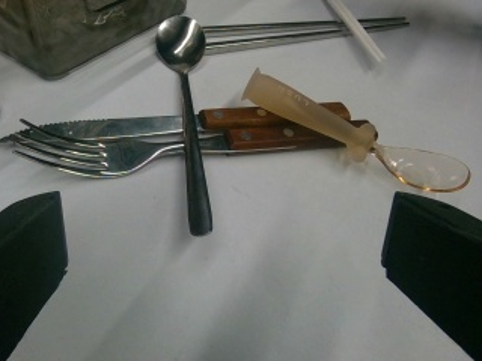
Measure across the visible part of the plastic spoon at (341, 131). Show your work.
True size ≈ 12.7 cm
Edges: (245, 88), (464, 186)
Apparent size = √((464 − 245)² + (186 − 88)²) = 240 px
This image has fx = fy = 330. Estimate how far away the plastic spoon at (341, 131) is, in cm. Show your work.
Depth = focal length × true size / apparent size = 330 × 12.7 / 240 = 17.5 cm
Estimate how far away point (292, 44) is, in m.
0.27
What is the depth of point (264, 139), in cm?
18.4
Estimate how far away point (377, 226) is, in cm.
16.8
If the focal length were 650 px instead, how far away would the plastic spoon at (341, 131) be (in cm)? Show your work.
Depth = focal length × true size / apparent size = 650 × 12.7 / 240 = 34.4 cm
